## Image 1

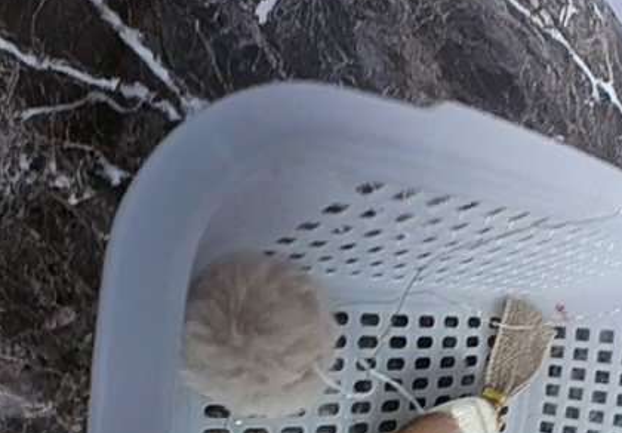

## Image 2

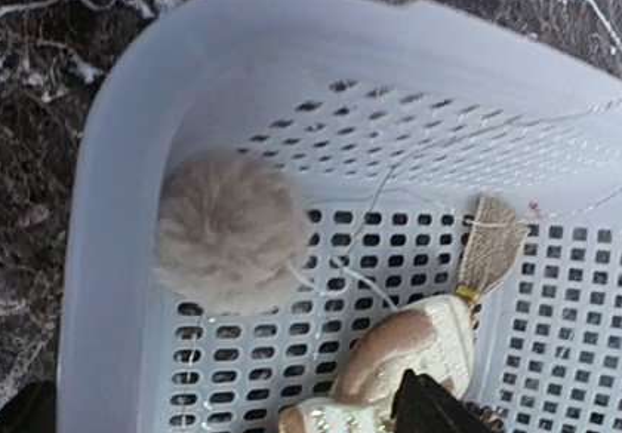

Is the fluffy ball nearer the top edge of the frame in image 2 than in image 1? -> yes
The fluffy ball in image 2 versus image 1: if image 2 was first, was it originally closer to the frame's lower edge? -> no
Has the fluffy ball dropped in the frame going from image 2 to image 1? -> yes
